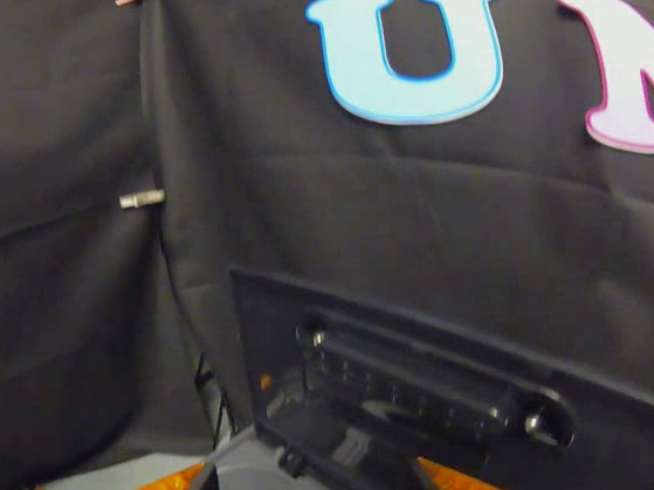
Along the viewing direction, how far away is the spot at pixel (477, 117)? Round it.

0.49 m

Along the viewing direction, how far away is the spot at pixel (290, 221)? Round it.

0.72 m

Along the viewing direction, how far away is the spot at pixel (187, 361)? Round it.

0.89 m

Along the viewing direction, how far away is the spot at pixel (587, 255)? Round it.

0.45 m

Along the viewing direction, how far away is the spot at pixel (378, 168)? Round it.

0.60 m

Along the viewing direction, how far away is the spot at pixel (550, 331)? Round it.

0.50 m

